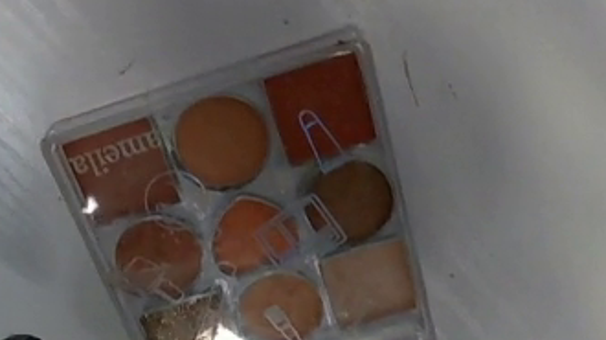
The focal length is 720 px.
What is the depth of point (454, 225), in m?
0.16
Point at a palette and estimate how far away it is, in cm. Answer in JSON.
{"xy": [232, 193], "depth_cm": 14.8}
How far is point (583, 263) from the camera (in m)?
0.17
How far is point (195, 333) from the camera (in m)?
0.16
